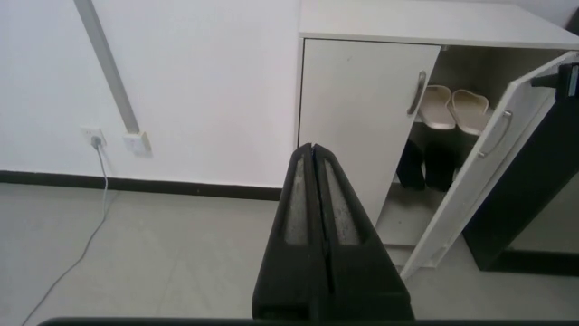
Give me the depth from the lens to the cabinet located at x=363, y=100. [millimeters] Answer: 603 millimeters from the camera.
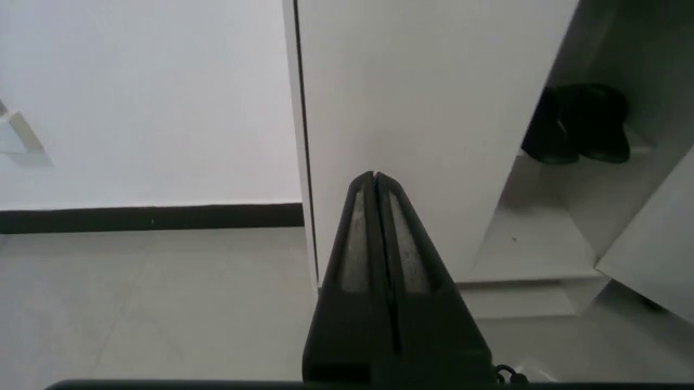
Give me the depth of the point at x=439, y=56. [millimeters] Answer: 324 millimeters from the camera.
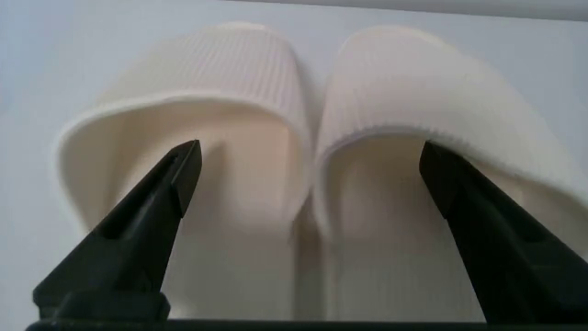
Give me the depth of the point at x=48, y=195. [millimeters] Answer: 172 millimeters from the camera.
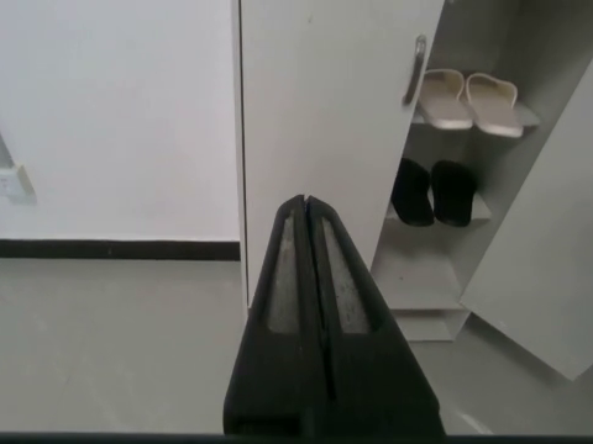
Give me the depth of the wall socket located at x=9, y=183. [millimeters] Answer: 919 millimeters from the camera.
